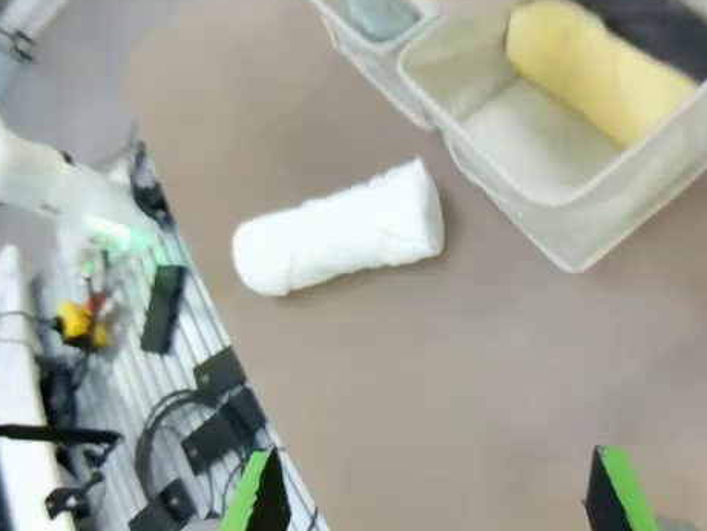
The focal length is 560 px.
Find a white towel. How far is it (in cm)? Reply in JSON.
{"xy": [382, 221], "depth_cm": 49.5}
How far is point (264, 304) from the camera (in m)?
0.61
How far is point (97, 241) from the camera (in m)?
0.87
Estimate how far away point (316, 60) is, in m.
0.68
